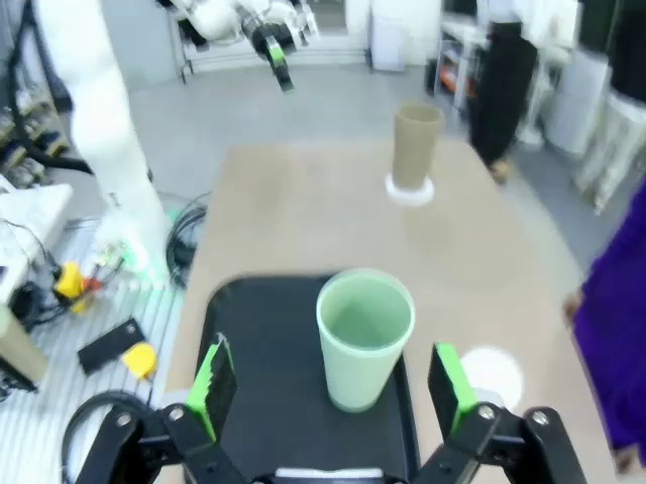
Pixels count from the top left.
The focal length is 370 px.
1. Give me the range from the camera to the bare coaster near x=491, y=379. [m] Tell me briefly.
Maybe 0.43 m.
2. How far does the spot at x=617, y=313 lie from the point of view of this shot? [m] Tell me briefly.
Maybe 0.51 m.
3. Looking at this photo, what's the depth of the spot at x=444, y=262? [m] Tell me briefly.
It's roughly 0.57 m from the lens.
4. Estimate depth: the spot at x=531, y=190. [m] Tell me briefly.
It's 2.18 m away.
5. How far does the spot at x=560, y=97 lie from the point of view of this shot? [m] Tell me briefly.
The spot at x=560, y=97 sits about 2.33 m away.
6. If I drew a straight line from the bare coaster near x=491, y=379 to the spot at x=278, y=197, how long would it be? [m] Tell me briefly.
About 0.49 m apart.
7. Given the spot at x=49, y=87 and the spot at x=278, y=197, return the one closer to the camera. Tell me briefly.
The spot at x=278, y=197 is closest.
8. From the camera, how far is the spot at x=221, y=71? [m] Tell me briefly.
About 3.64 m.
